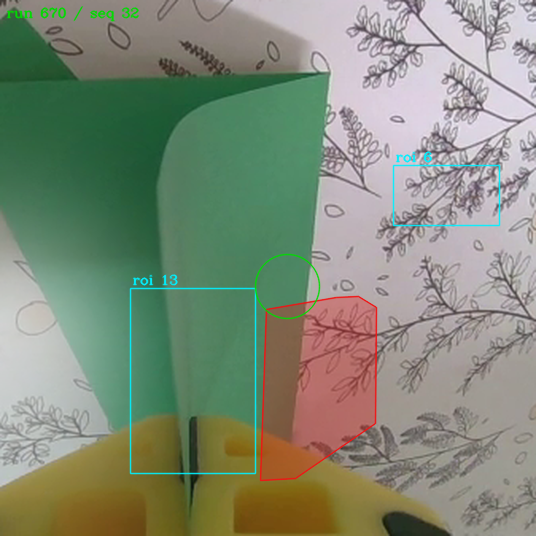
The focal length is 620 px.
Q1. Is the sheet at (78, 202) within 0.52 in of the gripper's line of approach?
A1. no

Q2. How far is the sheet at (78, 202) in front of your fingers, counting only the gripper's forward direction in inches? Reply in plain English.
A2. Still 1.5 in.

